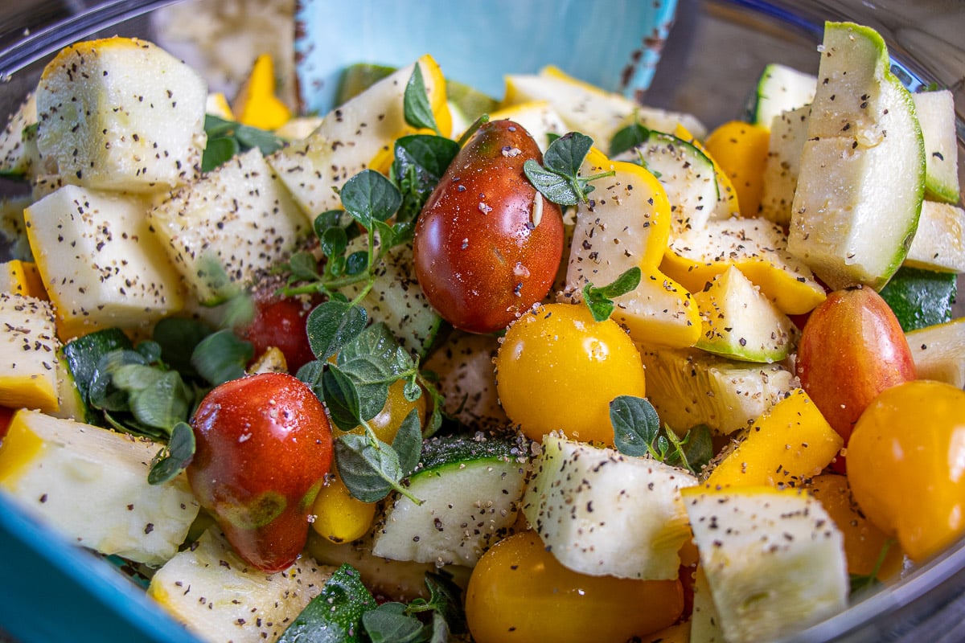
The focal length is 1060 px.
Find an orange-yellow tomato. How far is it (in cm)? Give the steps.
Pixel: (565, 371)
Endpoints: (496, 369), (642, 375)
Size in the image = √((642 − 496)² + (375 − 369)²) = 146 px
Physical size ≈ 2.6 cm
Distance = focal length × physical size ÷ size in the image = 1060 × 2.6 ÷ 146 = 18.9 cm
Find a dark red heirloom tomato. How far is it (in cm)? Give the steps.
Pixel: (488, 232)
Endpoints: (474, 330), (503, 120)
Size in the image = √((503 − 474)² + (330 − 120)²) = 212 px
Physical size ≈ 3.9 cm
Distance = focal length × physical size ÷ size in the image = 1060 × 3.9 ÷ 212 = 19.5 cm
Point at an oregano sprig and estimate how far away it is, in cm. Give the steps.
Pixel: (656, 436)
Endpoints: (609, 414), (709, 460)
Size in the image = √((709 − 609)² + (460 − 414)²) = 110 px
Physical size ≈ 1.9 cm
Distance = focal length × physical size ÷ size in the image = 1060 × 1.9 ÷ 110 = 18.3 cm
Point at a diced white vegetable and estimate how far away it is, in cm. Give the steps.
Pixel: (608, 510)
Endpoints: (535, 475), (681, 545)
Size in the image = √((681 − 535)² + (545 − 475)²) = 162 px
Physical size ≈ 2.6 cm
Distance = focal length × physical size ÷ size in the image = 1060 × 2.6 ÷ 162 = 17.0 cm
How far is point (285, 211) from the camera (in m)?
0.233
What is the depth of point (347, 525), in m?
0.192
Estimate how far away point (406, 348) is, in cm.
21.0
